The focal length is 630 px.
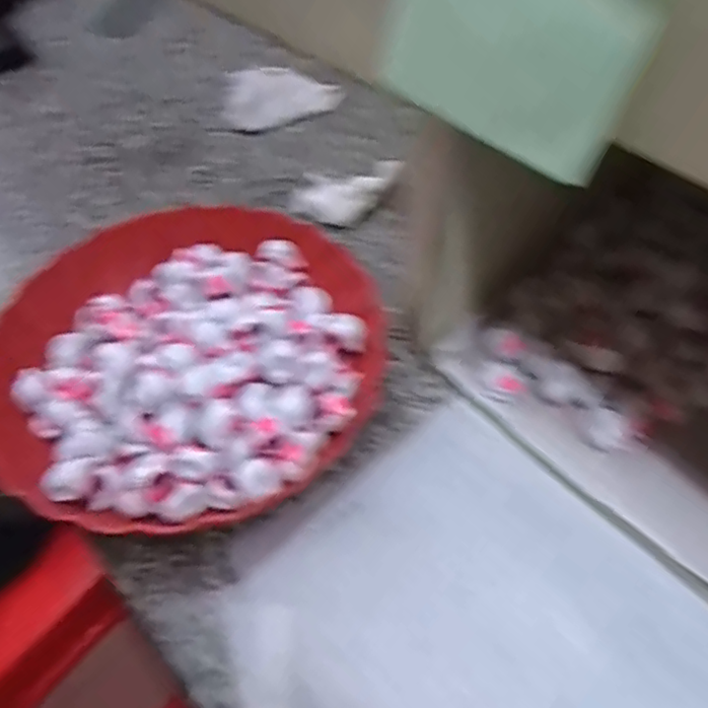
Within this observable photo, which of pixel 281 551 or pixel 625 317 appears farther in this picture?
pixel 625 317

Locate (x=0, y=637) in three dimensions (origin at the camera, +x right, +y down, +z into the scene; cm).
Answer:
(-33.7, 27.0, 59.8)

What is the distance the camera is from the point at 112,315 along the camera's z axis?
0.42 m

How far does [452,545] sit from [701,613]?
0.13 metres

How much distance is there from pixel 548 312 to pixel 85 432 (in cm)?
29.8

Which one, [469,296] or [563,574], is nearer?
[563,574]

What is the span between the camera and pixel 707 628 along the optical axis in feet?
1.05

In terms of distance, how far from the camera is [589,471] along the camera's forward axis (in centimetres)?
36.5

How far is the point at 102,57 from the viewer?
0.74 meters

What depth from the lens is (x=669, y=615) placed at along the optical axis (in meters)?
0.33

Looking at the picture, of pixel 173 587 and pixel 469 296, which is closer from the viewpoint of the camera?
pixel 173 587

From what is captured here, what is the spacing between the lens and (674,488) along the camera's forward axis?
0.35m

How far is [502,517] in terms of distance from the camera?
36.3cm

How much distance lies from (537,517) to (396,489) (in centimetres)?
8.3

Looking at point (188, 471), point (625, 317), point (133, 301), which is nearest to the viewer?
point (188, 471)

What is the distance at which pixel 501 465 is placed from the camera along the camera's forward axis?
370mm

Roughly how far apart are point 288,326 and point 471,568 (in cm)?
18.3

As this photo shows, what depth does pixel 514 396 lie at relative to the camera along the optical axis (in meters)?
0.38

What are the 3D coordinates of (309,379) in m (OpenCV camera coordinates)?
(-0.026, 0.015, 0.375)

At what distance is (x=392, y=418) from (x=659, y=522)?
0.545 feet

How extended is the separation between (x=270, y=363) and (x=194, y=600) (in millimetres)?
137

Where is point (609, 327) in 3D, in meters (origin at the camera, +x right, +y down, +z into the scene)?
(0.164, -0.017, 0.402)

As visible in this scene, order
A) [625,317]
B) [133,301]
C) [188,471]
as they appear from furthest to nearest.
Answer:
1. [133,301]
2. [625,317]
3. [188,471]
